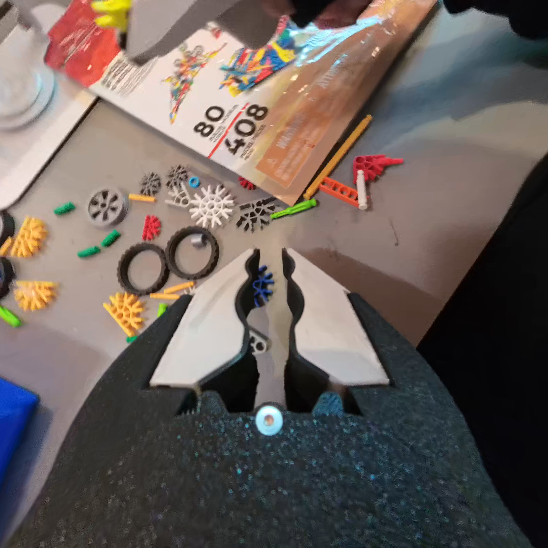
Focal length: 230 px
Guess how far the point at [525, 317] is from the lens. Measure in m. 0.140 m
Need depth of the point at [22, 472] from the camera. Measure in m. 0.177 m
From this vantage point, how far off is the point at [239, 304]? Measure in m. 0.091 m
